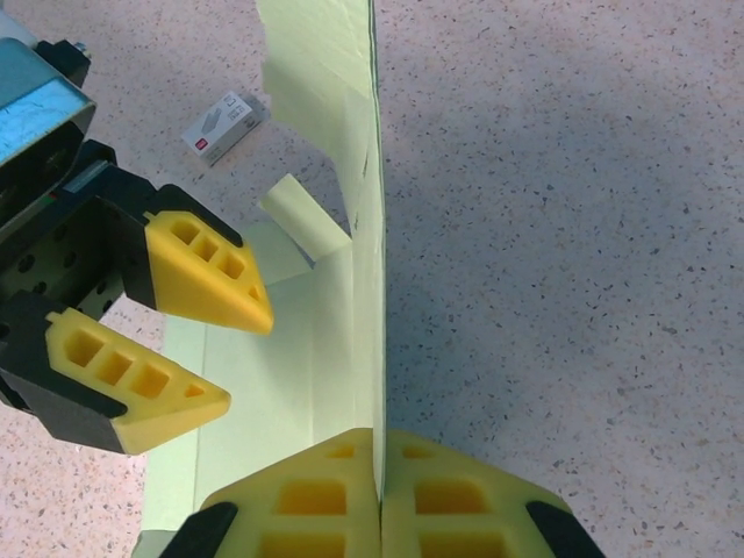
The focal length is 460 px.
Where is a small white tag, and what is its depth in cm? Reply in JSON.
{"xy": [221, 127], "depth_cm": 34.5}
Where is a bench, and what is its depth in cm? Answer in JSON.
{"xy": [558, 233], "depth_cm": 28.0}
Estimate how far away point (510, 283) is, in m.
0.278
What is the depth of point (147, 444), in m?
0.157
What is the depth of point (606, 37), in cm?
31.3
